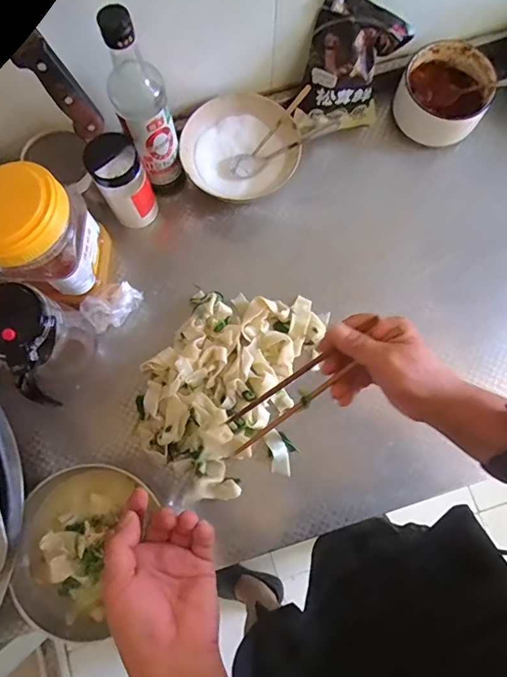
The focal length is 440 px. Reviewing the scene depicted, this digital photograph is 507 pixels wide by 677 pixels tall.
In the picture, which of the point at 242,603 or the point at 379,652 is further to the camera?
the point at 242,603

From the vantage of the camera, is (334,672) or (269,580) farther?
(269,580)

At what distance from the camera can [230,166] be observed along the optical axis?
61.2 cm

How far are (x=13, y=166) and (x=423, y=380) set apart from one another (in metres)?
0.461

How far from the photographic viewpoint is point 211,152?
0.617 metres

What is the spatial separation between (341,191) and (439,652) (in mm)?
582

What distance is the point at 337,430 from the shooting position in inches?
22.71

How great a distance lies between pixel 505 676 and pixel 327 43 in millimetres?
682

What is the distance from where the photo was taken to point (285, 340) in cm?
57.1

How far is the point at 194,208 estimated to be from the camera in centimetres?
65.1

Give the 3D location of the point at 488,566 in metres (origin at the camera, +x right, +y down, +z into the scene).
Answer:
(0.207, 0.201, 0.385)

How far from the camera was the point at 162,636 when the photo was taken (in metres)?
0.302

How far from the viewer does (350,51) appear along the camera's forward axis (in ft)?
1.850

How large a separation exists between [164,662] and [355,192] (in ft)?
2.059

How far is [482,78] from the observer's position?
25.07 inches

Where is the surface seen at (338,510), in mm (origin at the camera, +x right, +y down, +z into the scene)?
(108, 218, 552)

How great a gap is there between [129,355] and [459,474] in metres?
0.453

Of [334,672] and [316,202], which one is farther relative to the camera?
[316,202]

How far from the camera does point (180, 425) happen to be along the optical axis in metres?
0.543

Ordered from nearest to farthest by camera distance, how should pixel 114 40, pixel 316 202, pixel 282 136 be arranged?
pixel 114 40
pixel 282 136
pixel 316 202

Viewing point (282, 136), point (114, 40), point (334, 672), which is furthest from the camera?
point (282, 136)

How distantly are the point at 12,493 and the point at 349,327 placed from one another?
38.5 centimetres

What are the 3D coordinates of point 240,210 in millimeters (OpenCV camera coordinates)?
(-19, -188, 650)
